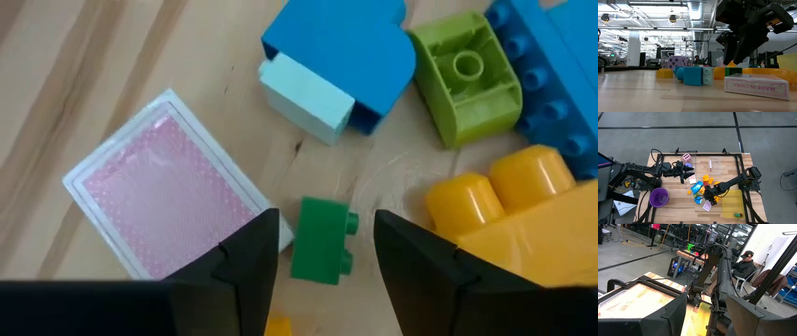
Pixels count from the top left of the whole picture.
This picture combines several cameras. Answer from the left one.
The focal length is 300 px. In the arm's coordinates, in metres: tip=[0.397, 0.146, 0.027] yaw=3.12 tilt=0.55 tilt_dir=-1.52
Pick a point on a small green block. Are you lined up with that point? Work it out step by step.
Small green block: at (322, 239)
Spot straight below the gripper: (327, 220)
Offset right in the image ≈ -0.002 m
Offset up in the image ≈ -0.007 m
Image right, in the arm's axes = (cos(yaw), sin(yaw)) = (cos(3.12), sin(3.12)) = (-1.000, 0.022)
Image up, in the arm's axes = (-sin(yaw), cos(yaw)) = (-0.022, -1.000)
Move = offset right × image right + offset up × image up = -0.002 × (-1.000, 0.022) + (-0.007) × (-0.022, -1.000) = (0.002, 0.007) m
Goal = tip + move = (0.397, 0.146) + (0.002, 0.007) = (0.399, 0.153) m
Length of the move = √(0.002² + 0.007²) = 0.007 m
Lined up (within 0.02 m)? 0.007 < 0.02, so yes
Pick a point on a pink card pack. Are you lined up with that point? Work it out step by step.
Pink card pack: at (173, 195)
Spot straight below the gripper: (327, 220)
Offset right in the image ≈ -0.067 m
Offset up in the image ≈ 0.012 m
Image right, in the arm's axes = (cos(yaw), sin(yaw)) = (cos(3.12), sin(3.12)) = (-1.000, 0.022)
Image up, in the arm's axes = (-sin(yaw), cos(yaw)) = (-0.022, -1.000)
Move = offset right × image right + offset up × image up = -0.067 × (-1.000, 0.022) + 0.012 × (-0.022, -1.000) = (0.067, -0.013) m
Goal = tip + move = (0.397, 0.146) + (0.067, -0.013) = (0.464, 0.133) m
Length of the move = √(0.067² + (-0.013)²) = 0.068 m
Lined up (within 0.02 m)? 0.068 ≥ 0.02, so no
